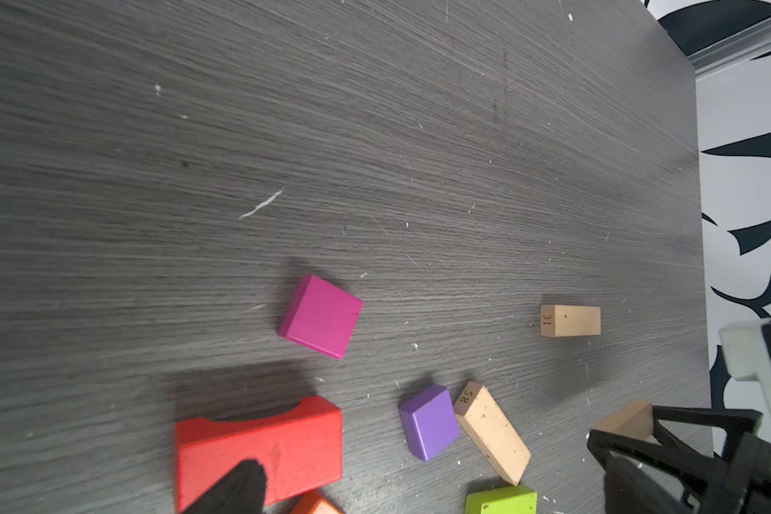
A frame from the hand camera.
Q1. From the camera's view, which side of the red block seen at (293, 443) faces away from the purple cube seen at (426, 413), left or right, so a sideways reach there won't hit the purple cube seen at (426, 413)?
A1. Left.

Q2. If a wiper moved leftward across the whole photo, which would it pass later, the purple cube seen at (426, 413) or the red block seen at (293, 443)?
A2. The red block.

